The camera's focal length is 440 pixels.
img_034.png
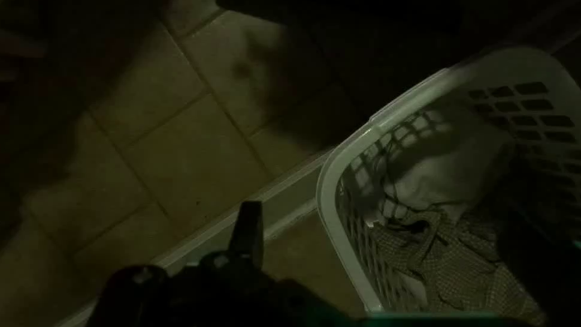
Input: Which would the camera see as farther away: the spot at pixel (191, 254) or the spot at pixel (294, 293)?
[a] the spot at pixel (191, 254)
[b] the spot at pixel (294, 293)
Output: [a]
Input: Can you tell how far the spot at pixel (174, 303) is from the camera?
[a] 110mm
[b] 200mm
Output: [a]
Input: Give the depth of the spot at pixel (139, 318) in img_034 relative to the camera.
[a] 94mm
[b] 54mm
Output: [a]
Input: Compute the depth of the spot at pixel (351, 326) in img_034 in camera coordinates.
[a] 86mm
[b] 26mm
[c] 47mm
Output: [a]
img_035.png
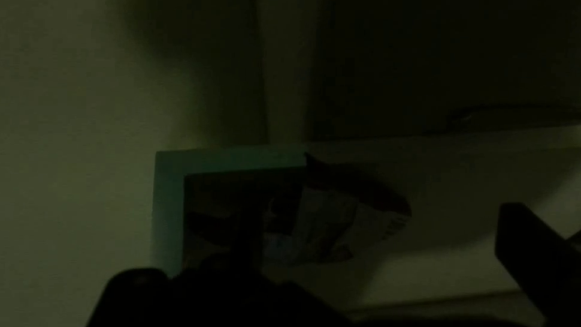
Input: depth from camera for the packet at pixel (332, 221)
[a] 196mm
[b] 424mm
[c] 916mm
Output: [a]
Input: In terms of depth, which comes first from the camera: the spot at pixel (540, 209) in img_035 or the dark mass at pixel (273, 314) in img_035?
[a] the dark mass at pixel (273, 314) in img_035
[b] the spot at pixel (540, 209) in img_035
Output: [a]
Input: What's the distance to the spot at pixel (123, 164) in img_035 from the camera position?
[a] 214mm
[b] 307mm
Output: [a]
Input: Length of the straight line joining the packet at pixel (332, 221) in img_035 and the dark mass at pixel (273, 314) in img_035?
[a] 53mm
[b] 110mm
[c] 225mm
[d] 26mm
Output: [b]
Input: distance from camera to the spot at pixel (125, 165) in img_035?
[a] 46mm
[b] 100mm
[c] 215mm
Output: [c]
